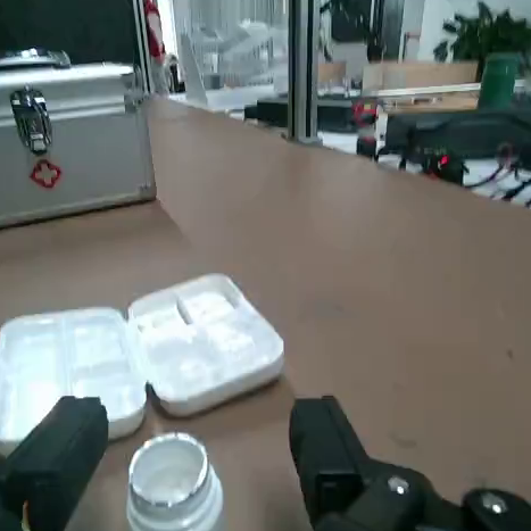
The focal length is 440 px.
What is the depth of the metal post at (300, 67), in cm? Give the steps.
True span ≈ 5.1 cm
Endpoints: (288, 67), (317, 67)
Span in pixels = 317 − 288 = 29 px
Depth = focal length × true span / span in pixels = 440 × 5.1 / 29 = 77.4 cm
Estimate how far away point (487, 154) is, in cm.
65.9
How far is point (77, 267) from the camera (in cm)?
40.2
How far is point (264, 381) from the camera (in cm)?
23.9
